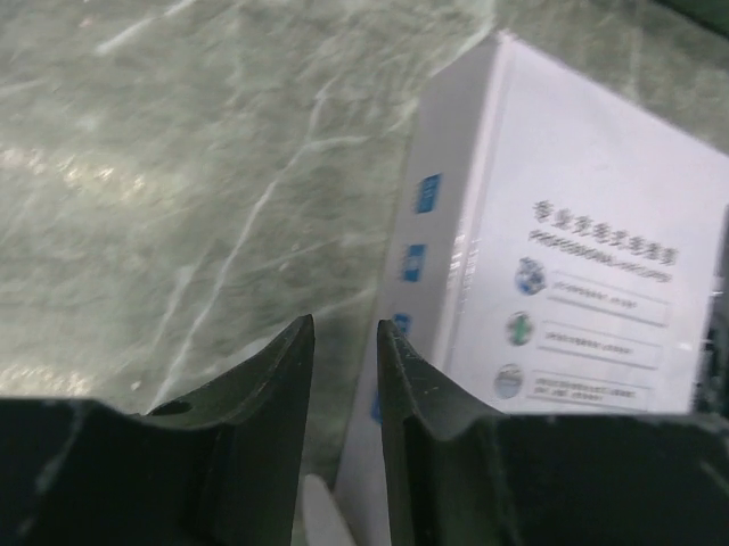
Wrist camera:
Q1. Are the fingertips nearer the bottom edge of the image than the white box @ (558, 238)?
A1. yes

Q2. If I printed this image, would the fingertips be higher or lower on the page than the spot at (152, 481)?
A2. higher

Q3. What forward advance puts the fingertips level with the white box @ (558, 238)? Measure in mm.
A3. 41 mm

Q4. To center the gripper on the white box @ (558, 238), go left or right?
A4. right

